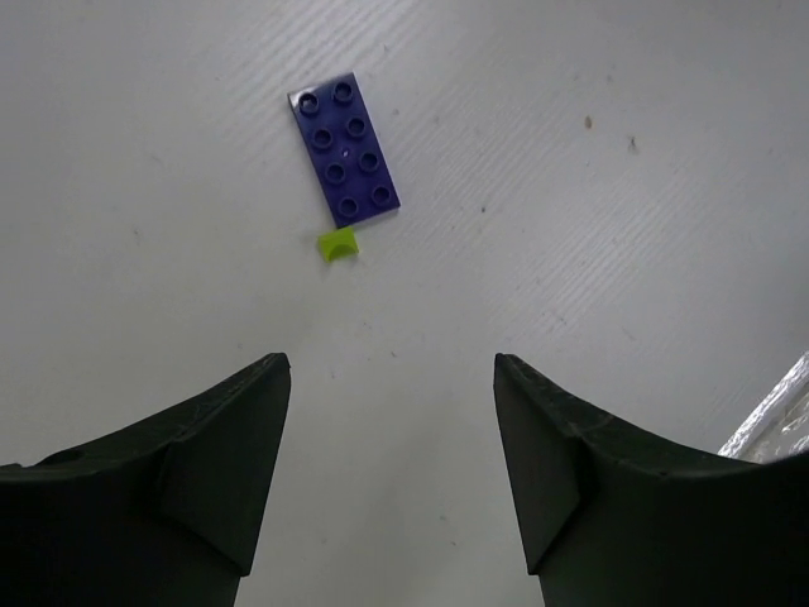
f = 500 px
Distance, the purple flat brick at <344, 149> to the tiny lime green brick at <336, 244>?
approximately 0.043 m
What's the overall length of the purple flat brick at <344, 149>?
approximately 0.062 m
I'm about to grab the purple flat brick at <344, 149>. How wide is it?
approximately 0.032 m
